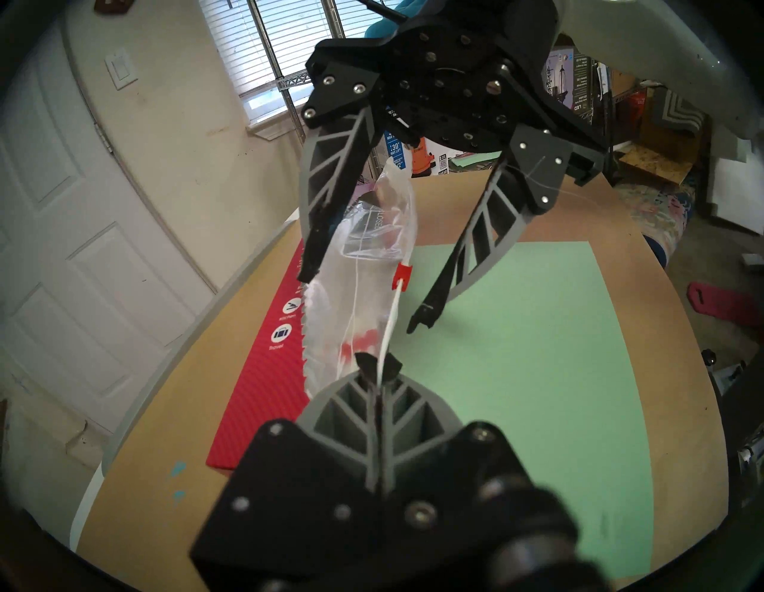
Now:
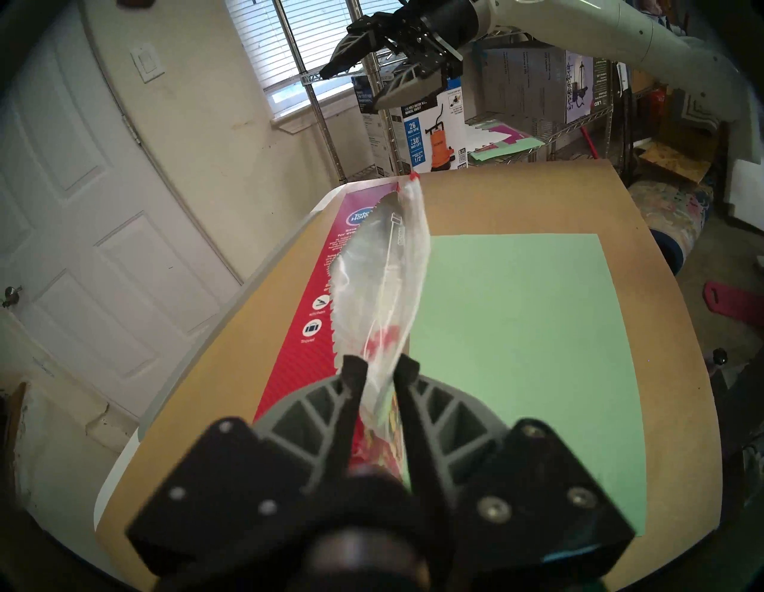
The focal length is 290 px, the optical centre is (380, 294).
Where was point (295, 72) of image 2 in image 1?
[272, 77]
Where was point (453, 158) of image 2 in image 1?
[433, 164]
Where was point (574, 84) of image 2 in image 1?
[554, 88]
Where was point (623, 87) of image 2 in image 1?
[603, 91]
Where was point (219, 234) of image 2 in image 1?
[194, 245]
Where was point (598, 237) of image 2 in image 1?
[589, 244]
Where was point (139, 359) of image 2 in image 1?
[115, 376]
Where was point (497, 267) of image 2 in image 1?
[485, 279]
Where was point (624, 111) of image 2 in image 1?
[604, 115]
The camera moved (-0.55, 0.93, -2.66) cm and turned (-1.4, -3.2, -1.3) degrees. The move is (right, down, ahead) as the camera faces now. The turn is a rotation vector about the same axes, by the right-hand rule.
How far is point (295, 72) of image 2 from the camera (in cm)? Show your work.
Same point in image 1: (272, 77)
Lens distortion: too large to triangulate
Depth by eye ≈ 93.5 cm
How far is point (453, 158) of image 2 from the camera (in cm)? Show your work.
Same point in image 1: (433, 164)
Lens distortion: small
Without the rotation = (433, 164) rotated by (1.4, 3.2, 1.3) degrees = (454, 155)
Shift in y = 155 − 158 = -3 px, too small to triangulate
Depth by eye ≈ 82.0 cm
